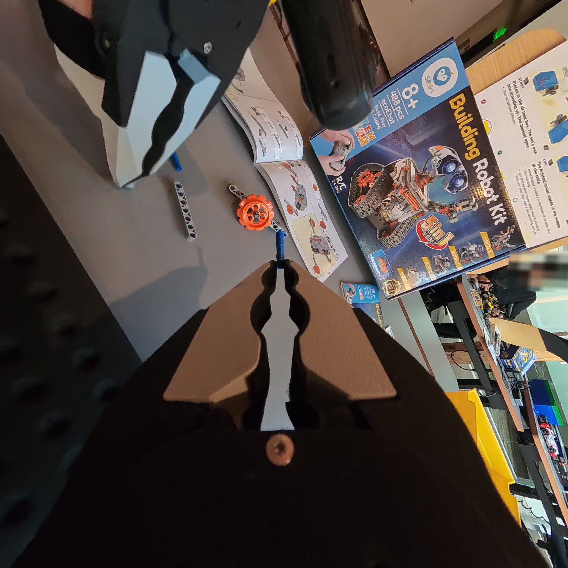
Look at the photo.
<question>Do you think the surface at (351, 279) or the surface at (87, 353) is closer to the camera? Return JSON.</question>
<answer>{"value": "surface at (87, 353)"}</answer>
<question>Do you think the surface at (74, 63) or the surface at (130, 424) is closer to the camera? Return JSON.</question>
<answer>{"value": "surface at (130, 424)"}</answer>
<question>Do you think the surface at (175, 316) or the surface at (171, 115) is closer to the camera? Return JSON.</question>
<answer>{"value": "surface at (171, 115)"}</answer>
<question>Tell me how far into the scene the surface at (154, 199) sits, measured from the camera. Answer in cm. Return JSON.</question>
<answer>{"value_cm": 21}</answer>
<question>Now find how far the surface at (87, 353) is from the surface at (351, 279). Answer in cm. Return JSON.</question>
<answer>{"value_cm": 37}</answer>
